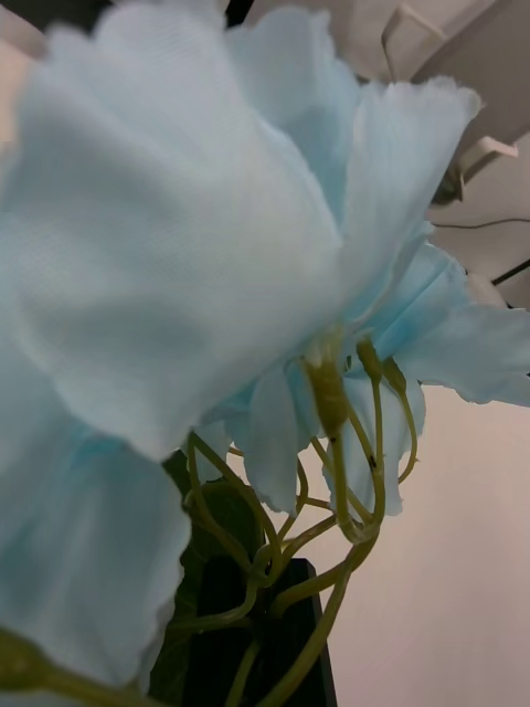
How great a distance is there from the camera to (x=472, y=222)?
6.837 feet

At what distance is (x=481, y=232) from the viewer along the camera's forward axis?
212.3cm

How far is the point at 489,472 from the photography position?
46.8cm

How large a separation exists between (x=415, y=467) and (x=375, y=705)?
189 millimetres

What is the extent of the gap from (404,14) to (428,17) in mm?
102

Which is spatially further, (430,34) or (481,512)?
(430,34)

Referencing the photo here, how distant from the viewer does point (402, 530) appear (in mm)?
364

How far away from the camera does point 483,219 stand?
2054 millimetres

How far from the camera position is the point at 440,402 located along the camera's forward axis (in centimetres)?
47.4

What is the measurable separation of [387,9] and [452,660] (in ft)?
5.784

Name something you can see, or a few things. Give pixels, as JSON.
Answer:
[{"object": "petals", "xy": [199, 255]}]

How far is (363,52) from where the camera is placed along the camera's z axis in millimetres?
1536

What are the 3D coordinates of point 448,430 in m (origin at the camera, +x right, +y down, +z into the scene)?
(0.199, 0.082, 0.461)

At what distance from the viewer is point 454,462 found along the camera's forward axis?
17.40 inches

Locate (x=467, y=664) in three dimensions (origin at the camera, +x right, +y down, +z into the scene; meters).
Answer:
(0.163, 0.248, 0.341)

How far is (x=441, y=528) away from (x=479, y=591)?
0.063 m

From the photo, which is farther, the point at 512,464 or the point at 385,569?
the point at 512,464
